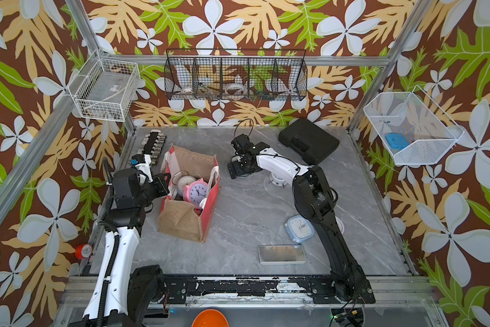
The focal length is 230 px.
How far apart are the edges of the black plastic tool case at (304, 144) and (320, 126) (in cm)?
14.7
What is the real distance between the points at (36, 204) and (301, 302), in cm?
85.3
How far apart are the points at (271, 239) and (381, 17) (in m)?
0.904
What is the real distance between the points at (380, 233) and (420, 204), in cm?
17.8
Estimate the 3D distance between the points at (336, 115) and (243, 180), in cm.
62.2
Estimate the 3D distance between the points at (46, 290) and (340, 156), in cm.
123.5
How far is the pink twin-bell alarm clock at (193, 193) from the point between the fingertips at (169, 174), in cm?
11.6
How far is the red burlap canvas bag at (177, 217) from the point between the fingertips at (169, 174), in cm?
14.6
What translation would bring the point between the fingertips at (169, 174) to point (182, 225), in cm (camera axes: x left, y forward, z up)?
-5.6, -5.8, -15.7
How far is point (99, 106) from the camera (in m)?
0.771
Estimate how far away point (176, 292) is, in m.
0.752
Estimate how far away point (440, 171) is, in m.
0.726
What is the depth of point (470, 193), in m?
0.635
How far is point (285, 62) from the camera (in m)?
0.938
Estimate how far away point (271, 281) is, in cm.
77.9
